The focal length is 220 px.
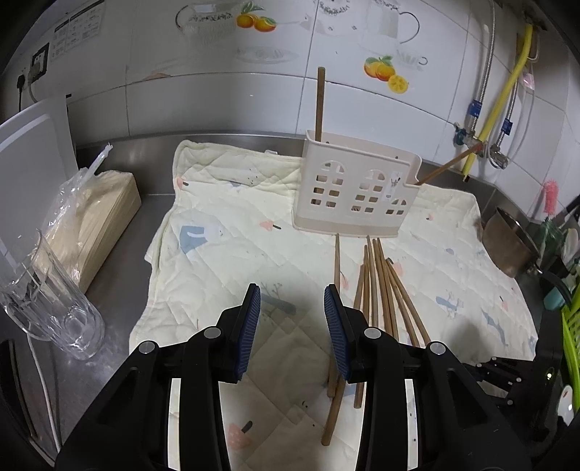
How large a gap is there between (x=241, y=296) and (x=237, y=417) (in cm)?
13.6

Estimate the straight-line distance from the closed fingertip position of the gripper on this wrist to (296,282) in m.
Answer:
0.14

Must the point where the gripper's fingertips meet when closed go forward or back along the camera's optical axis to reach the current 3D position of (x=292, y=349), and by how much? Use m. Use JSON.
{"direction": "forward", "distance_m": 0.074}

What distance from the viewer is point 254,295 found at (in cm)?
11.1

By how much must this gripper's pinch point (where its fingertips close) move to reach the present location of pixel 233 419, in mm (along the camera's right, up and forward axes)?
(-51, -127, 9)

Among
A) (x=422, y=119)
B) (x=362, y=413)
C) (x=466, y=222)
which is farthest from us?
(x=466, y=222)

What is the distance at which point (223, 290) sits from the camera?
0.24m

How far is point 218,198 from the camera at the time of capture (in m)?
0.36

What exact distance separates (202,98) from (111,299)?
13.39 inches

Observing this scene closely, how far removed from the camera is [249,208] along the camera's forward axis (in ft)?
1.18

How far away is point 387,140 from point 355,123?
8.1 centimetres

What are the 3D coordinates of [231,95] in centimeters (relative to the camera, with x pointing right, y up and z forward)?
(-10.3, 23.3, 31.4)

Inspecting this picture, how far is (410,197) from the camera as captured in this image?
1.037 feet

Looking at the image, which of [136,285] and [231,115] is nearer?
[136,285]

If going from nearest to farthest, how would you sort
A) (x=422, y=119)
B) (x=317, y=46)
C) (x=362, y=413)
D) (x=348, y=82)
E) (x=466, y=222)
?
1. (x=362, y=413)
2. (x=317, y=46)
3. (x=348, y=82)
4. (x=422, y=119)
5. (x=466, y=222)

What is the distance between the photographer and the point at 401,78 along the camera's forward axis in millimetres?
306

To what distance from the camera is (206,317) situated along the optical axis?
0.702ft

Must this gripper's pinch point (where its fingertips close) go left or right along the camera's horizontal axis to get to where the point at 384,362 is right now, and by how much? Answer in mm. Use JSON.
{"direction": "right", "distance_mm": 30}

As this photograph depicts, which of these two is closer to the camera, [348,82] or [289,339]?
[289,339]

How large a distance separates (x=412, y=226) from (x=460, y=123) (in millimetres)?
290

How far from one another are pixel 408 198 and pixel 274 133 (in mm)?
250

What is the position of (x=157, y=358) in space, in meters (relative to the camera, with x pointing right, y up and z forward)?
(-0.048, -0.044, 0.060)

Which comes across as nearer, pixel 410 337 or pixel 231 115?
pixel 410 337

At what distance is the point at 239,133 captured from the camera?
0.34 meters

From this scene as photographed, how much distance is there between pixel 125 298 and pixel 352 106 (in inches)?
18.38

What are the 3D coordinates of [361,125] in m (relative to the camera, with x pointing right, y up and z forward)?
(0.132, 0.205, 0.374)

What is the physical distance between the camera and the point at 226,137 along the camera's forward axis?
337 mm
